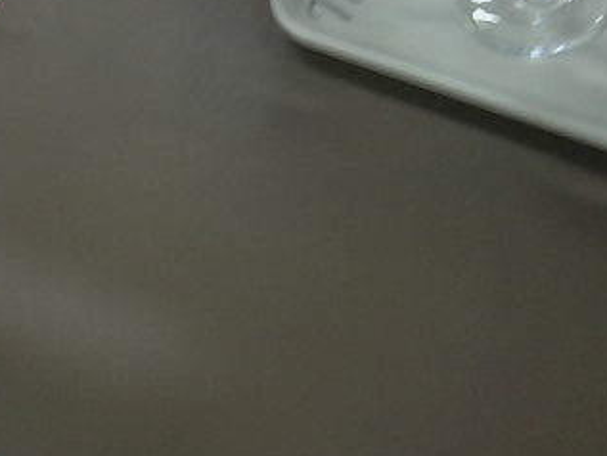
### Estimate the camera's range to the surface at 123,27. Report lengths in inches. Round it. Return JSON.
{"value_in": 18}

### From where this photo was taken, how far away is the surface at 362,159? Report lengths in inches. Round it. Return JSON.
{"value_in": 16}

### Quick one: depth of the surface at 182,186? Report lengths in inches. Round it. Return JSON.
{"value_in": 16}

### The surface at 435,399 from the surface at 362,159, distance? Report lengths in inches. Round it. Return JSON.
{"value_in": 4}

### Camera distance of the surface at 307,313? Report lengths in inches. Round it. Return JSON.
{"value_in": 15}

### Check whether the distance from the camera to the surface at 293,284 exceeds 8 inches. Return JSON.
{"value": true}

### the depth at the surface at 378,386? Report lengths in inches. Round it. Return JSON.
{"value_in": 14}

